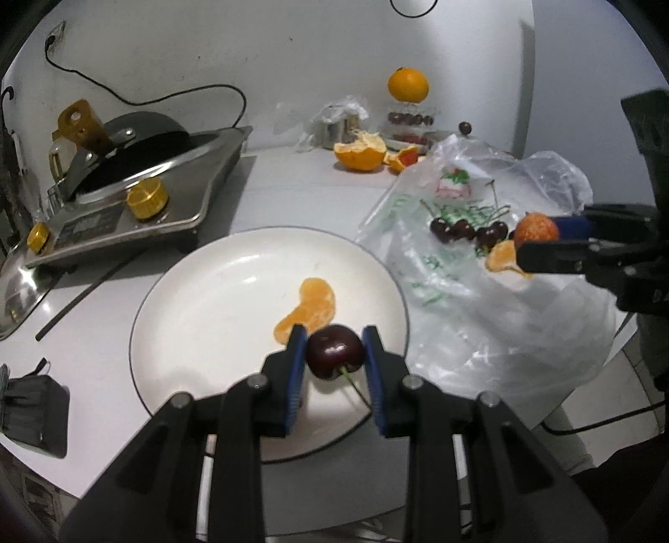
Please tell me the depth of the white plate @ 201,288 as seen from the camera. Report lengths in m. Roughly is fine. Answer in JSON.
Answer:
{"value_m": 0.19}
Tell me the distance from the camera to the point at 274,368. Report lengths in m. Roughly is fine. Answer in JSON.
Answer:
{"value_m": 0.09}
What depth would a depth sensor at the camera report for the dark cherry @ 335,352? Report lengths in m. Roughly is fine. Answer in JSON.
Answer:
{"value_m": 0.11}
